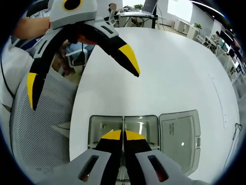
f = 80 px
Determine whether the box at x=106, y=125 or the spot at x=125, y=28 is closer to the camera. The box at x=106, y=125
Which is closest to the camera between the lid at x=178, y=135 and the spot at x=123, y=37? The lid at x=178, y=135
How far does the camera sit from the spot at x=72, y=138? Roughly 14.7 cm
Tell me the distance from the camera to the spot at x=156, y=79. Roughly 21.1 cm
Is the spot at x=81, y=69 farther from the camera than the spot at x=70, y=146? Yep
How far is the spot at x=110, y=59 from me, looking through this camera? Roughly 26.1 cm
Estimate the distance that separates the box at x=106, y=125 and the lid at x=178, y=135. Roughly 15.5 cm
Quick check: how far is the spot at x=70, y=146 from the spot at x=123, y=37? Roughly 49.0 cm
